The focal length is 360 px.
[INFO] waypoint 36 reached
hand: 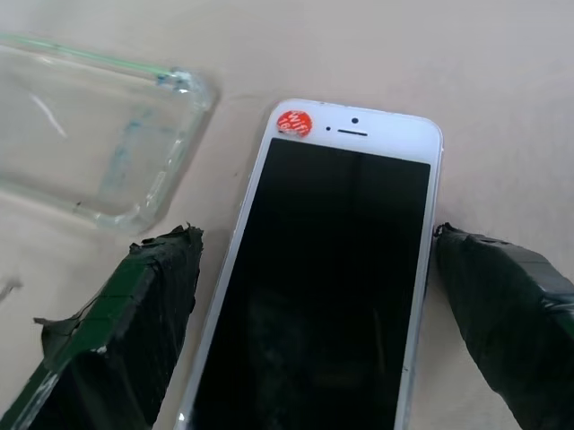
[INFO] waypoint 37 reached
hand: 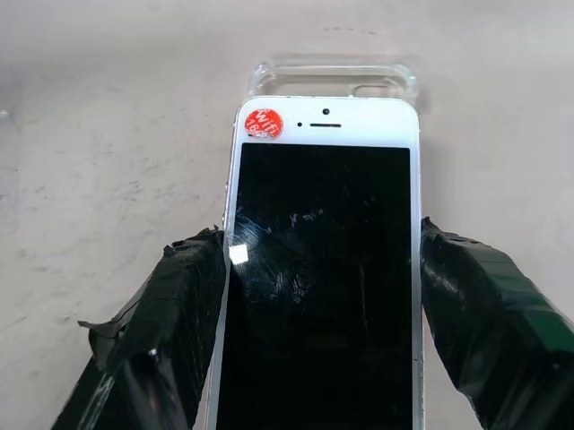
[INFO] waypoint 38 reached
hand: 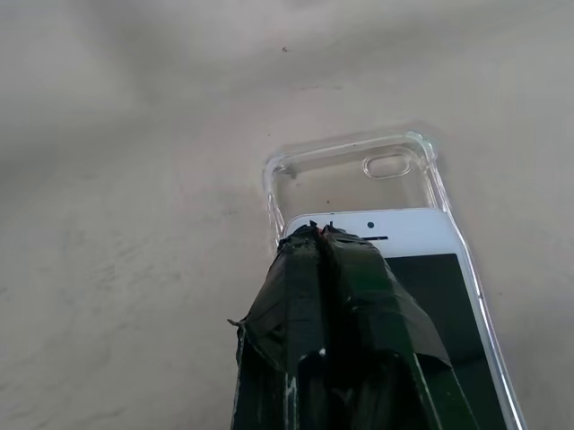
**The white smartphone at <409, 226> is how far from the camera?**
104 millimetres

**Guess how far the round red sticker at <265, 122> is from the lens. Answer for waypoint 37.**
105 millimetres

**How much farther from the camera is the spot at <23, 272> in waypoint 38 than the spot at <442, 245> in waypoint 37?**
22 millimetres

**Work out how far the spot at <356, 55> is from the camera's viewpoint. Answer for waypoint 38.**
127 millimetres

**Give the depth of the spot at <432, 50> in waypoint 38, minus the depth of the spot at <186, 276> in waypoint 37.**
56 millimetres

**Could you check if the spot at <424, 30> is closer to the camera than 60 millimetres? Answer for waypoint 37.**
no

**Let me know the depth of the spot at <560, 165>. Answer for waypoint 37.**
117 millimetres

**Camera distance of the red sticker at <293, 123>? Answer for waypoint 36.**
117 millimetres

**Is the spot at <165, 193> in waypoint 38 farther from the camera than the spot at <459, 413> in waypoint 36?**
yes

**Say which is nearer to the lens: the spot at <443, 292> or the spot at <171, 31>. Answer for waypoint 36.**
the spot at <443, 292>

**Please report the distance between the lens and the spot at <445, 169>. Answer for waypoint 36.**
110 millimetres

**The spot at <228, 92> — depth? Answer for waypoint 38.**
124 millimetres

